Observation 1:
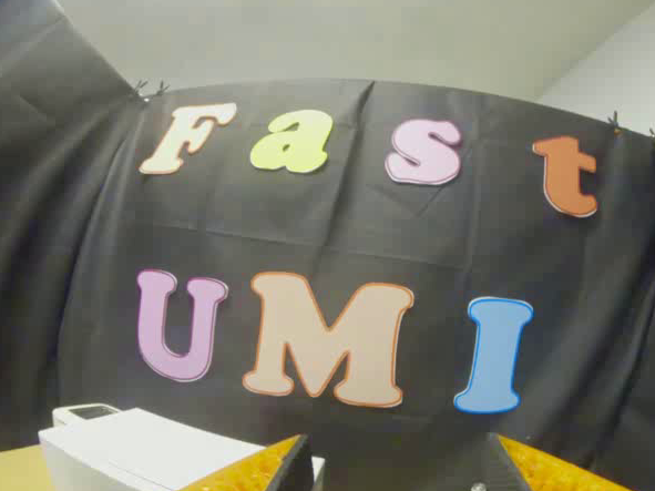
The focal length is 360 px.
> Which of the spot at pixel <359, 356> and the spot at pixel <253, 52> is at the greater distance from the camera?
spot at pixel <253, 52>
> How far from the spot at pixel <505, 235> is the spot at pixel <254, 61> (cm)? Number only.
166.8
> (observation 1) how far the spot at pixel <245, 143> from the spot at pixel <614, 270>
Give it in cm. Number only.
105.1
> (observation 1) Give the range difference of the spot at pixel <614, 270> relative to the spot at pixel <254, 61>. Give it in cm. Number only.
-98.6
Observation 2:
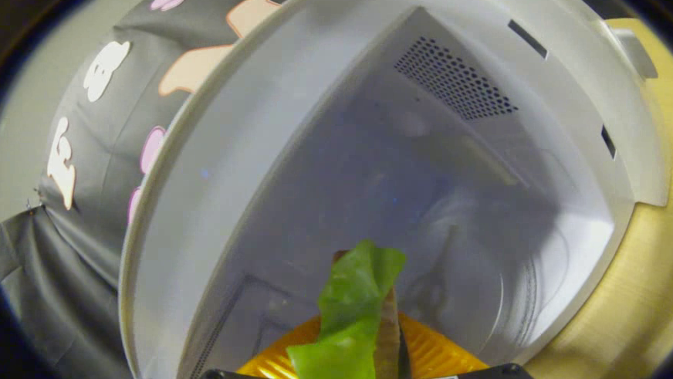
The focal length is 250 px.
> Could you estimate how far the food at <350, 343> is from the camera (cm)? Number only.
6.9
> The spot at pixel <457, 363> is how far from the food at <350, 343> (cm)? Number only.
4.7
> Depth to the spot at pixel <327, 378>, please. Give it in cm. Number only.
5.7
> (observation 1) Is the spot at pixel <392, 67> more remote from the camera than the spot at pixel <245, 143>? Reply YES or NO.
YES
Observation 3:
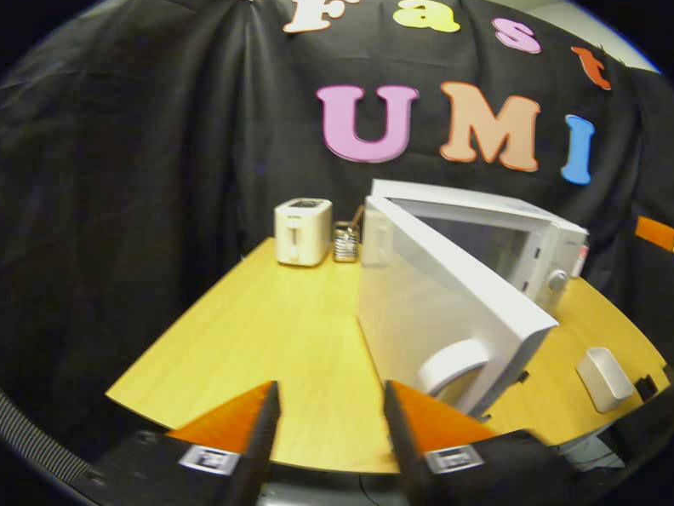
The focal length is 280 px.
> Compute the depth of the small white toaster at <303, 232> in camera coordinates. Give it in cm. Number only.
63.6
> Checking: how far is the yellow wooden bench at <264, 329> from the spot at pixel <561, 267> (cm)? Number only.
54.2
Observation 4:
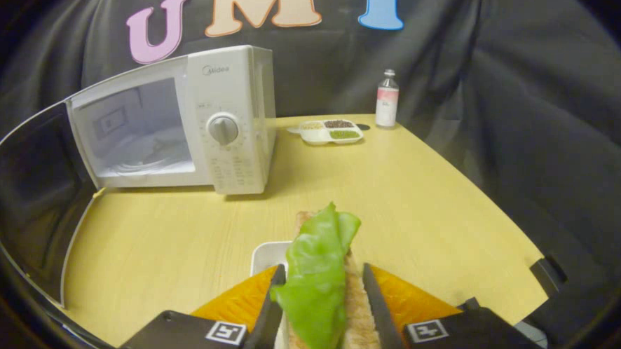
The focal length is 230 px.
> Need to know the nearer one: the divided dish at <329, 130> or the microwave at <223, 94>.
microwave
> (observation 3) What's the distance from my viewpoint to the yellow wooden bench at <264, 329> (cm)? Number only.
43.1
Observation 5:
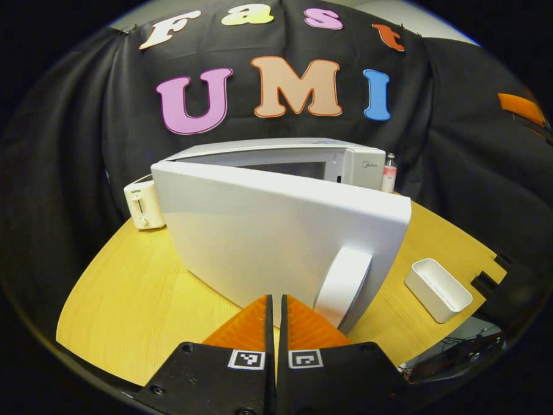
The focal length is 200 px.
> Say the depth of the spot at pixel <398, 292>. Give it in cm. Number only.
27.1
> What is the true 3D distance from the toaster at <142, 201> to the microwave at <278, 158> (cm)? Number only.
42.1
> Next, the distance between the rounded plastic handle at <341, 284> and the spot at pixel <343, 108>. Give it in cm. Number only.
76.7
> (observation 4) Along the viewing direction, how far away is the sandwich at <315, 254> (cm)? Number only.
12.3
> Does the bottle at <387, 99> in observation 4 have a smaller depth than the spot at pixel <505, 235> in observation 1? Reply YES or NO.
YES
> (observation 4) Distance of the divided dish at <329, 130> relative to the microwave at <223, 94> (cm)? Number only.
36.6
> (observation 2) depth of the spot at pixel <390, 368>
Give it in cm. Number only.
7.0
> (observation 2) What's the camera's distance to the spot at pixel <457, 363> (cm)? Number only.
6.5
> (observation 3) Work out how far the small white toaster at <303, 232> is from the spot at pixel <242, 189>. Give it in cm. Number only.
36.4
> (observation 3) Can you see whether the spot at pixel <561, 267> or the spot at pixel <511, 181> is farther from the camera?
spot at pixel <511, 181>
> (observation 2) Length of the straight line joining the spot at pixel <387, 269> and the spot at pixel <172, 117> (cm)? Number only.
53.4
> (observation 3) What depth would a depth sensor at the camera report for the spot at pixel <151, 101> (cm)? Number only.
43.2
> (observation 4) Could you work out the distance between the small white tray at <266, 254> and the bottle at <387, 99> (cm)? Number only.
54.7
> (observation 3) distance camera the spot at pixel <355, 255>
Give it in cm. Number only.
71.0
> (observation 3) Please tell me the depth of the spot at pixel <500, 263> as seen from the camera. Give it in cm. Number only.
48.8
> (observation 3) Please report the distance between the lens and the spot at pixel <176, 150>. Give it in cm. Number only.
55.4
